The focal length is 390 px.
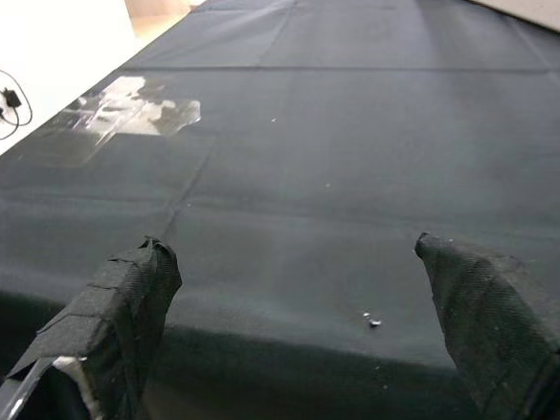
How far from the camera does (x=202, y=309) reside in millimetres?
169

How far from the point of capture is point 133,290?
0.07 metres

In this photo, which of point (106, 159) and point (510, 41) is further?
point (510, 41)

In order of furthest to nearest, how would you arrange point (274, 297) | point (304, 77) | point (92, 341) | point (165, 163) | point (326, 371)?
point (304, 77), point (165, 163), point (274, 297), point (326, 371), point (92, 341)

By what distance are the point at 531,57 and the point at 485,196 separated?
22.5cm

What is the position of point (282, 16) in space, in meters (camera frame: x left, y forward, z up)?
(-0.003, 0.505, 0.251)

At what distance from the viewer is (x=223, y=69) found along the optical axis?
38.6 cm

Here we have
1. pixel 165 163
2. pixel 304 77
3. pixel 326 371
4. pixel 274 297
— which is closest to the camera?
pixel 326 371

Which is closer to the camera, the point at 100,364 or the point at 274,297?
the point at 100,364

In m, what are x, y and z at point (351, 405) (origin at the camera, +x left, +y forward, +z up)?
(-0.028, 0.148, -0.076)

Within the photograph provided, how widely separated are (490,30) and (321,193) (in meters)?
0.33

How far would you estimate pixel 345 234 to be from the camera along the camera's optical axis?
7.79 inches

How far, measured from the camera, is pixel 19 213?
228mm

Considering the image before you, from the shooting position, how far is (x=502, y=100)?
295 mm

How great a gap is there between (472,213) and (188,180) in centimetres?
16.5

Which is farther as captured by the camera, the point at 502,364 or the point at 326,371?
the point at 326,371

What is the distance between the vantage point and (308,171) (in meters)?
0.24

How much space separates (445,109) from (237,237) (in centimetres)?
19.3

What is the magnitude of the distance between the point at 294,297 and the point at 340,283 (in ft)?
0.07

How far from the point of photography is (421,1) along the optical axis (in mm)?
514

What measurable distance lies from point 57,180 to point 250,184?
130mm

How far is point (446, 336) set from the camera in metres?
0.09

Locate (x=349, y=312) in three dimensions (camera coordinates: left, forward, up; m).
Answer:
(-0.029, 0.163, -0.043)
